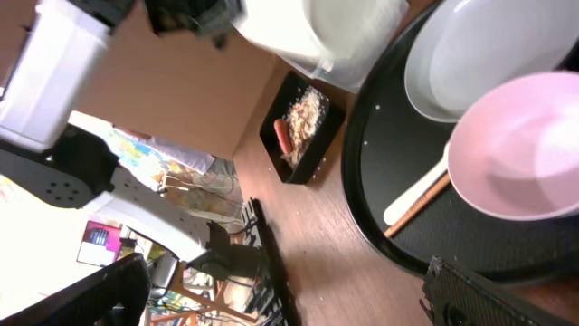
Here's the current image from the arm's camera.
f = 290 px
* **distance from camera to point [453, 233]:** 303 mm
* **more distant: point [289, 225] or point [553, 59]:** point [289, 225]
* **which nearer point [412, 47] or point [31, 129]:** point [31, 129]
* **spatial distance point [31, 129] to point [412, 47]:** 484 mm
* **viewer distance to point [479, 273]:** 272 mm
